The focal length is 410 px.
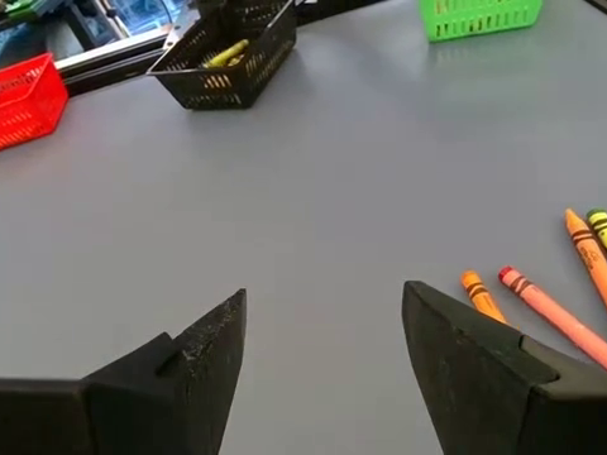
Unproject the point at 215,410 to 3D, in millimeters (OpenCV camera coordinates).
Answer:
(-17, 35, 77)

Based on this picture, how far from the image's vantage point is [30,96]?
0.450 m

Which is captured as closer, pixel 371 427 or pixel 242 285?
pixel 371 427

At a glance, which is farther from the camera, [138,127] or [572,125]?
[138,127]

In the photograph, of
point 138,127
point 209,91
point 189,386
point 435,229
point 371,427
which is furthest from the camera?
point 138,127

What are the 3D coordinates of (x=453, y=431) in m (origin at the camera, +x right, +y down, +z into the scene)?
(0.029, 0.039, 0.080)

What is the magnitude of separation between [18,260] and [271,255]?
231 mm

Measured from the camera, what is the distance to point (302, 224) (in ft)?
0.926

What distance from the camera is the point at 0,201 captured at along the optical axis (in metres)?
0.408

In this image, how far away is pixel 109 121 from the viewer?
467 mm

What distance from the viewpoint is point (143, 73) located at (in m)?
0.539

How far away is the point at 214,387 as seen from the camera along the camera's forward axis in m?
0.076

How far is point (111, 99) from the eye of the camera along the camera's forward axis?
20.06 inches

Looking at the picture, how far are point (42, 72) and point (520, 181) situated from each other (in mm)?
533

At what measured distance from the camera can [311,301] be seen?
239mm

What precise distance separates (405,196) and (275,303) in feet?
0.369

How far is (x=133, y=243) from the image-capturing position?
31.1 centimetres

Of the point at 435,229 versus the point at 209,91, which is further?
the point at 209,91

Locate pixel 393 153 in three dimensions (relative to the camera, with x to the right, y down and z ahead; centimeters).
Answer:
(6.7, -5.5, 31.0)

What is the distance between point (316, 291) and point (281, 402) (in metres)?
0.067

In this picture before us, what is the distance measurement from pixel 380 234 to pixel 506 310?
0.273 ft

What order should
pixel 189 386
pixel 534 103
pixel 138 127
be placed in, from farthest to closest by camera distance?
pixel 138 127
pixel 534 103
pixel 189 386

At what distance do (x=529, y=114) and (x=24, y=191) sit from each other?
46.9cm
